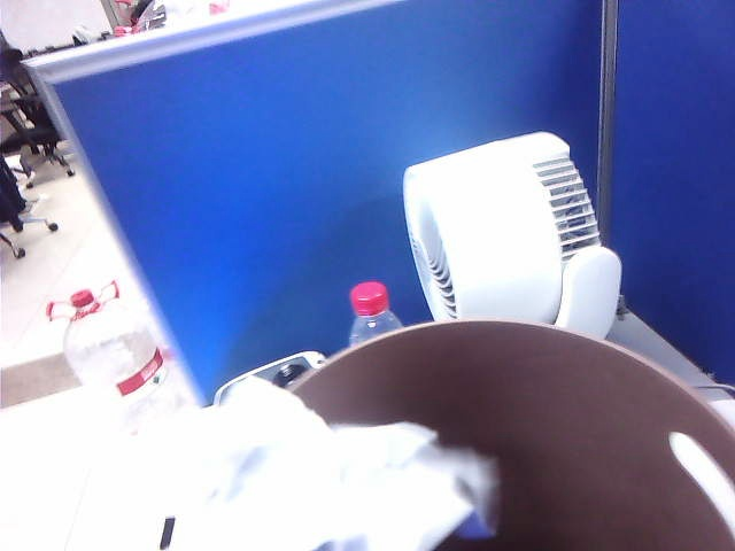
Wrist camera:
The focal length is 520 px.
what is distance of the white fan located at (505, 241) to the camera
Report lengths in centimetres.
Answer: 44.4 centimetres
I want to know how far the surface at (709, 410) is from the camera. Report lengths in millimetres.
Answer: 194 millimetres
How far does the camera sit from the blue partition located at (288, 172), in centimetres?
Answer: 58.7 centimetres
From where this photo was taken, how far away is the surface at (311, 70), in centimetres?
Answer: 54.7 centimetres
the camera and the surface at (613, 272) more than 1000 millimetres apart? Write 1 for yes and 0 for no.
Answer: 0
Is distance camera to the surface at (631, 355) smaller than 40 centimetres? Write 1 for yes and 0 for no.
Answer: 1
